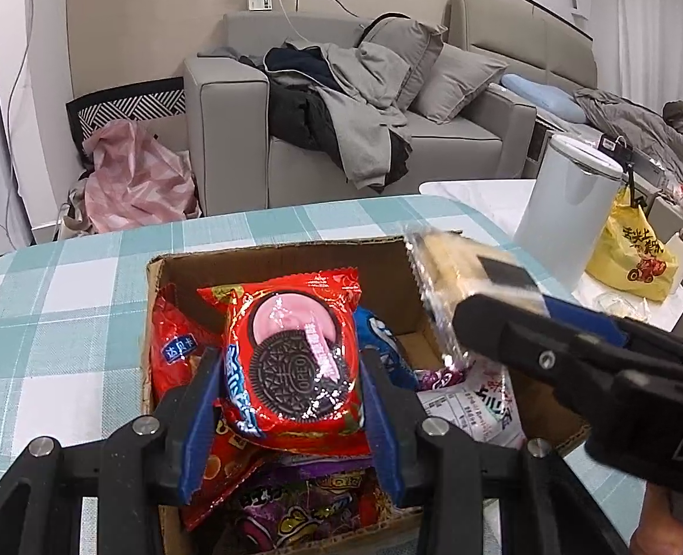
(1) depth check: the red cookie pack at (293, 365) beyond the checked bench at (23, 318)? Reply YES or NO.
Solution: NO
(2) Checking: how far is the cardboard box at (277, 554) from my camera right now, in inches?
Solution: 4.4 inches
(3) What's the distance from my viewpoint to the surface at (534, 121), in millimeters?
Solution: 1687 millimeters
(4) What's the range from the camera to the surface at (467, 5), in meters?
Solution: 1.820 meters
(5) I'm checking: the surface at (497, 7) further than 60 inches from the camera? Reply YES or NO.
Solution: YES
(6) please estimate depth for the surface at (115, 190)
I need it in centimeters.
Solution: 144.0 centimeters
